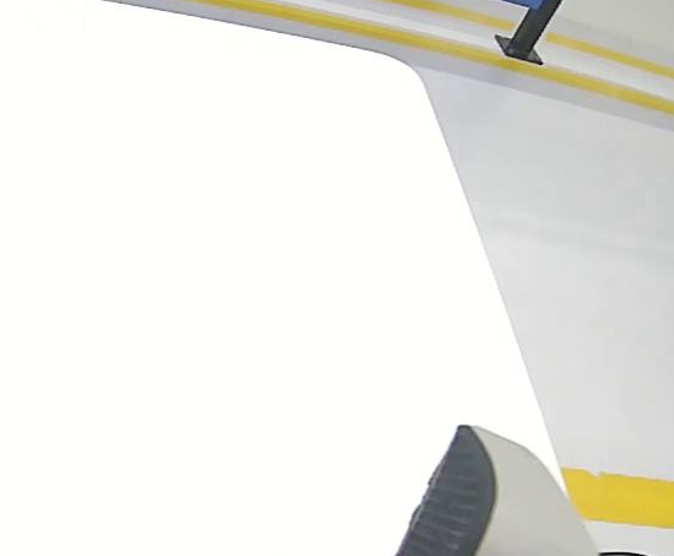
From the camera, how far is the spot at pixel (240, 514), in mm? Number only.
Answer: 206
Figure out whether the spot at pixel (302, 211) or the spot at pixel (612, 293) is nearer the camera.
Answer: spot at pixel (302, 211)
Is the spot at pixel (313, 265) or the spot at pixel (16, 228) the nearer one?
Answer: spot at pixel (16, 228)
Which has the lower depth value, the spot at pixel (205, 415) or the spot at pixel (483, 422)?
Answer: spot at pixel (205, 415)
